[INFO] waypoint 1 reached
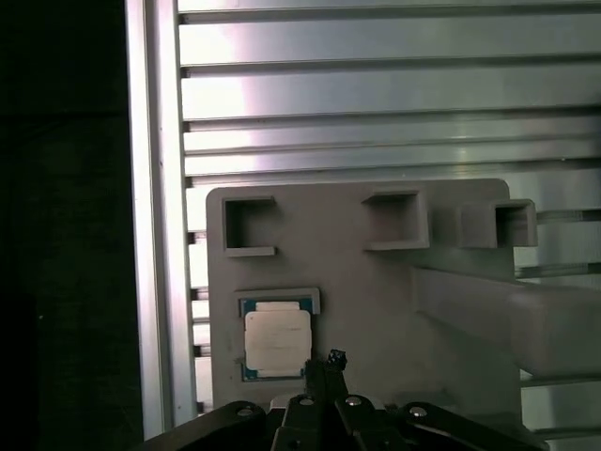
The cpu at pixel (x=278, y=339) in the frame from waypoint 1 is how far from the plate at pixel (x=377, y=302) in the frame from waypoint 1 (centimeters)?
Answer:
~7.4 cm
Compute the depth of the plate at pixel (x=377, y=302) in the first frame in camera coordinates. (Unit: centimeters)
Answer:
~26.1 cm
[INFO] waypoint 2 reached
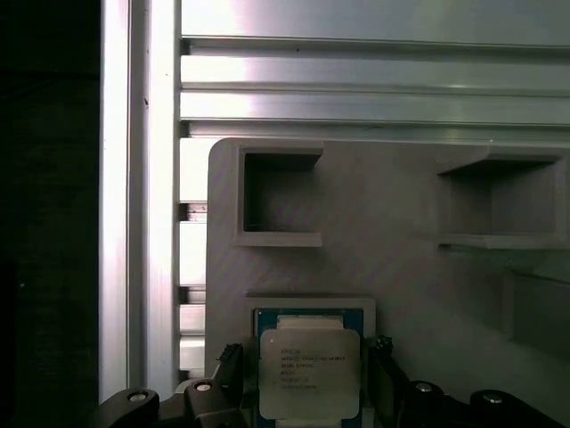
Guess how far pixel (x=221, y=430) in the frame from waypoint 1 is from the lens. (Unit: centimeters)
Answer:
~9.8 cm
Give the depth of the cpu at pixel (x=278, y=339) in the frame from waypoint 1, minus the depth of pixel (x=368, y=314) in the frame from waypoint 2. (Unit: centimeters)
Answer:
8.9 cm
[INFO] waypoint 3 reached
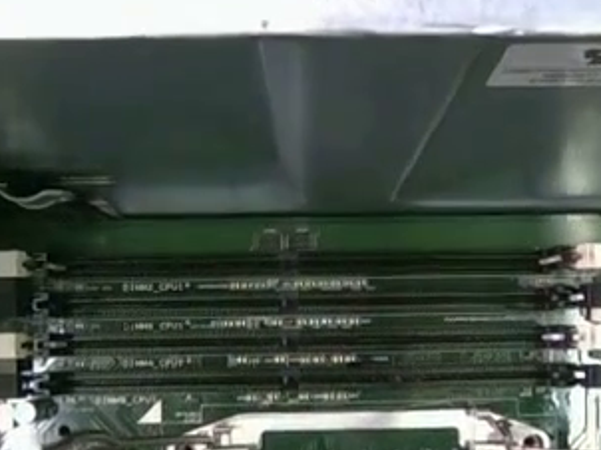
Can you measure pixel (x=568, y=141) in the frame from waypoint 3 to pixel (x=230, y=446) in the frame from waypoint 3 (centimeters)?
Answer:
~11.6 cm
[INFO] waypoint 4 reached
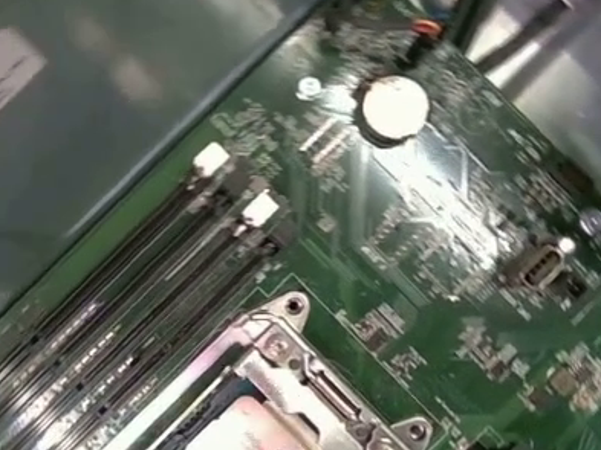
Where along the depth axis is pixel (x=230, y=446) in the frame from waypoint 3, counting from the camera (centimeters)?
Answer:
~20.5 cm
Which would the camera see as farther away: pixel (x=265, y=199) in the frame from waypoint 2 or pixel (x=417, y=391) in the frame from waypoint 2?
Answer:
pixel (x=265, y=199) in the frame from waypoint 2
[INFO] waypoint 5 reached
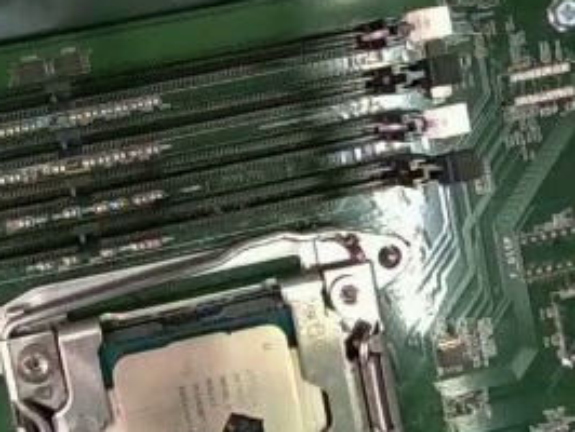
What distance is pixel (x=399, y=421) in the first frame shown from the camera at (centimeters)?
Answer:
~10.8 cm
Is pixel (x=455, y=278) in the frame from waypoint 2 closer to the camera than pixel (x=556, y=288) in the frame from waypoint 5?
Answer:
yes
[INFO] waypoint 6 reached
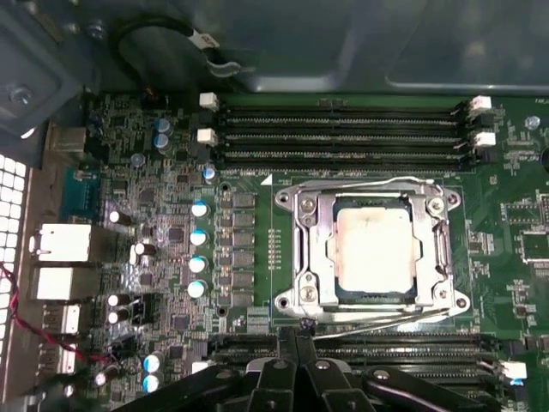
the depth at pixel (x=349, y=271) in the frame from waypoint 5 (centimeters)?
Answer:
~19.6 cm
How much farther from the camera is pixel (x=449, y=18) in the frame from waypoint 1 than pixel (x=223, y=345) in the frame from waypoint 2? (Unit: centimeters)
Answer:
11.4 cm
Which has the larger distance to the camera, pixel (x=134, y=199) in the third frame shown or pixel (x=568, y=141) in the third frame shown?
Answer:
pixel (x=134, y=199) in the third frame shown
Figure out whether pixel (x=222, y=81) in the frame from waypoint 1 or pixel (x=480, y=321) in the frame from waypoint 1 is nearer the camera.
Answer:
pixel (x=480, y=321) in the frame from waypoint 1
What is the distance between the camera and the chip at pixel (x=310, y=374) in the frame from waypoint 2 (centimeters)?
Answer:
~14.7 cm
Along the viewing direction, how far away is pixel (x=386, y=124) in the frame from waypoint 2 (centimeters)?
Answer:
~17.4 cm
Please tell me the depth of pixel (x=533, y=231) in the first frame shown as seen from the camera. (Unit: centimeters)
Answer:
~22.8 cm
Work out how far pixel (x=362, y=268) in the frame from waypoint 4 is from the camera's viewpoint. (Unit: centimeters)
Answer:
~19.7 cm
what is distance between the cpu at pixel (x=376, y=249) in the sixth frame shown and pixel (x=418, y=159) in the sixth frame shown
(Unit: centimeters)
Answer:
~5.9 cm
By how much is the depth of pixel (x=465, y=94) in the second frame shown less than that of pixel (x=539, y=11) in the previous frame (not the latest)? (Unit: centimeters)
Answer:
3.0 cm
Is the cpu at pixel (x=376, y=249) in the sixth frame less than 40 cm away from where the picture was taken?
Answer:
yes
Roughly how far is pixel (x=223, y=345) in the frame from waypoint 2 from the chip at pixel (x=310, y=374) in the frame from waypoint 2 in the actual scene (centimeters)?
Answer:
~4.3 cm
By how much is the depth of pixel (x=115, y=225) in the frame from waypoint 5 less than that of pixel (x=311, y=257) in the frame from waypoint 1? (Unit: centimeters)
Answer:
7.5 cm
